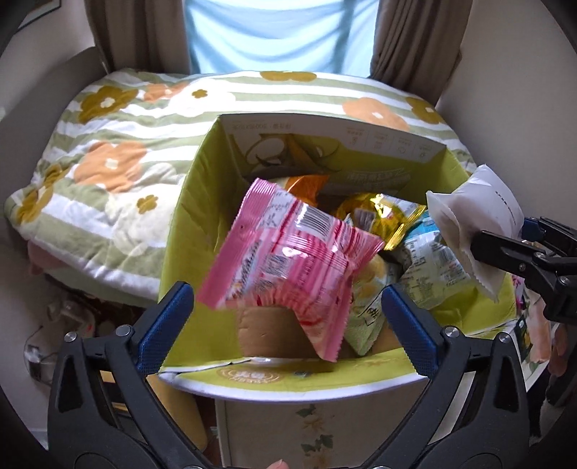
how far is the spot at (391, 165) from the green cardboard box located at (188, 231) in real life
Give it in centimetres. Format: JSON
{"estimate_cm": 25.8}
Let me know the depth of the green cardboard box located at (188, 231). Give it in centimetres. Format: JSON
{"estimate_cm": 15.7}
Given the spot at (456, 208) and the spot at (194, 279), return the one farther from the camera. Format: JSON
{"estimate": "spot at (194, 279)"}
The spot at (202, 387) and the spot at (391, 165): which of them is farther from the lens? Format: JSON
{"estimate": "spot at (391, 165)"}
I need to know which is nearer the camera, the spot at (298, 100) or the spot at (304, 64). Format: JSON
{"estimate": "spot at (298, 100)"}
